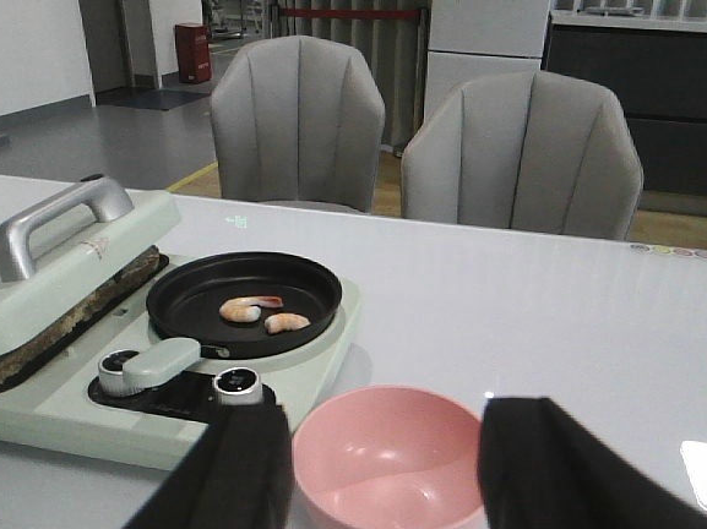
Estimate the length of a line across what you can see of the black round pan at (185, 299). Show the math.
Physical size ≈ 15.7 cm
Edge pixels: (147, 305), (337, 305)
Apparent size = 337 - 147 = 190 px
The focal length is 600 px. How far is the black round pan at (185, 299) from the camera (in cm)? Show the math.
Distance = focal length · physical size / apparent size = 600 · 15.7 / 190 = 49.6 cm
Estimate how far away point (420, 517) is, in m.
0.39
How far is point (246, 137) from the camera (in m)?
1.74
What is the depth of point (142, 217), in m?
0.53
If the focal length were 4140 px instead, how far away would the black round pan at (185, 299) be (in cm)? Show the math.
Distance = focal length · physical size / apparent size = 4140 · 15.7 / 190 = 342.1 cm
